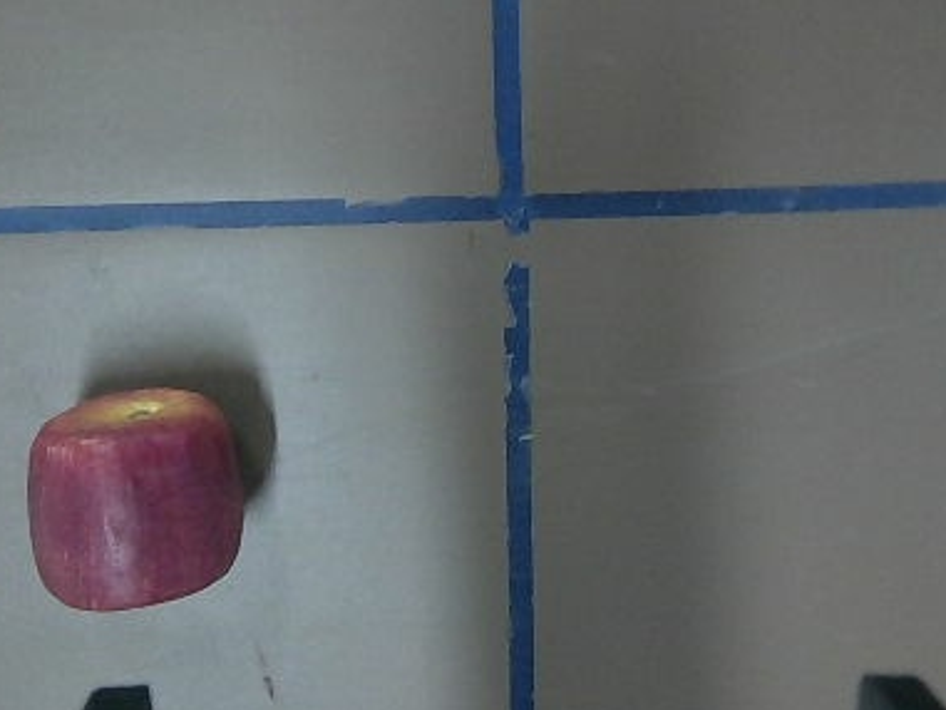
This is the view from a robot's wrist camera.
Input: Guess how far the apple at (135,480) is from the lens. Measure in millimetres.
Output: 383
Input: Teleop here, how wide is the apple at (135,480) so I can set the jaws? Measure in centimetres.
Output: 7.1
